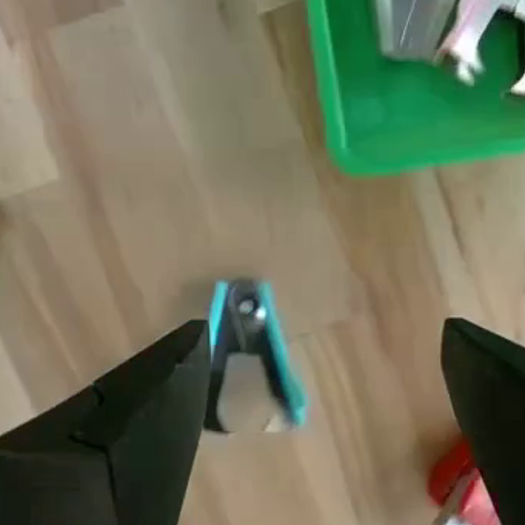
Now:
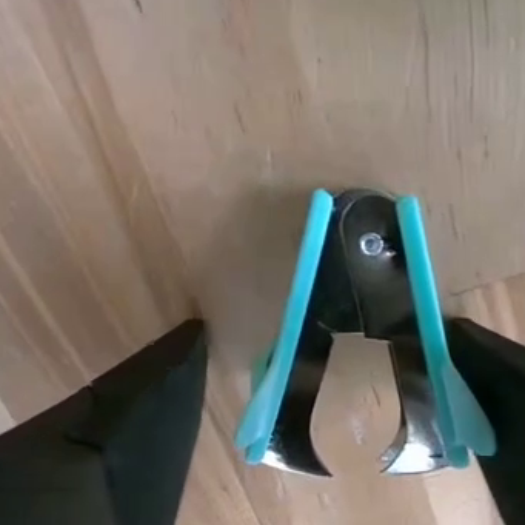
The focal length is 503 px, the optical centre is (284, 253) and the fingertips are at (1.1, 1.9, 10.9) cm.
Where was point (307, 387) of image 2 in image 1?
[216, 384]
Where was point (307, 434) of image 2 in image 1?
[214, 409]
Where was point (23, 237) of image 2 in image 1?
[62, 314]
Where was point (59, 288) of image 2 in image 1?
[78, 341]
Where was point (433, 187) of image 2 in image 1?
[279, 277]
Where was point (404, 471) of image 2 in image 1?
[271, 431]
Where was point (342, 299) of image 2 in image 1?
[232, 336]
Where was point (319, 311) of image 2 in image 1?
[222, 343]
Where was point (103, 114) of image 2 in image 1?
[109, 249]
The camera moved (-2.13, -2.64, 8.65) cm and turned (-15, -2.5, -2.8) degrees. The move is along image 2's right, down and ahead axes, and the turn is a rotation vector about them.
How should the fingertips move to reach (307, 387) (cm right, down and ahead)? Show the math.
Match in image 1: (216, 384)
Lens distortion: small
Corrected for the turn = (216, 384) rotated by (15, 2.5, 2.8) degrees = (237, 246)
Disparity in y = 246 − 387 = -141 px
Pixels from centre = 246 − 253 = -7 px
Depth = (focal length × move down − pixels from centre × move ahead) ÷ disparity = (503 × (-2.64) − (-7) × 8.65) ÷ (-141) = (-1327.92 − (-60.55)) ÷ (-141) = -1267.37 ÷ (-141) = 9.0 cm
Right of the camera = (x − centre x) × depth ÷ focal length = (307 − 284) × 9.0 ÷ 503 = 0.4 cm
Down from the camera = (y − centre y) × depth ÷ focal length = (387 − 253) × 9.0 ÷ 503 = 2.4 cm
From the fingertips = (right, down, depth) − fingertips = (0.4, 2.4, 9.0) − (1.1, 1.9, 10.9) = (-0.7, 0.5, -1.9) cm
Would closing now pinch that exact spot? yes
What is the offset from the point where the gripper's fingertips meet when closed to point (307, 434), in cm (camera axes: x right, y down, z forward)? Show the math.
Match in image 1: (214, 409)
Lens distortion: small
Corrected for the turn = (214, 409) rotated by (15, 2.5, 2.8) degrees = (235, 269)
Disparity in y = 269 − 434 = -165 px
Pixels from centre = 269 − 253 = 16 px
Depth = (focal length × move down − pixels from centre × move ahead) ÷ disparity = (503 × (-2.64) − 16 × 8.65) ÷ (-165) = (-1327.92 − 138.4) ÷ (-165) = -1466.32 ÷ (-165) = 8.9 cm
Right of the camera = (x − centre x) × depth ÷ focal length = (307 − 284) × 8.9 ÷ 503 = 0.4 cm
Down from the camera = (y − centre y) × depth ÷ focal length = (434 − 253) × 8.9 ÷ 503 = 3.2 cm
From the fingertips = (right, down, depth) − fingertips = (0.4, 3.2, 8.9) − (1.1, 1.9, 10.9) = (-0.7, 1.3, -2.0) cm
Would closing now pinch that exact spot? yes
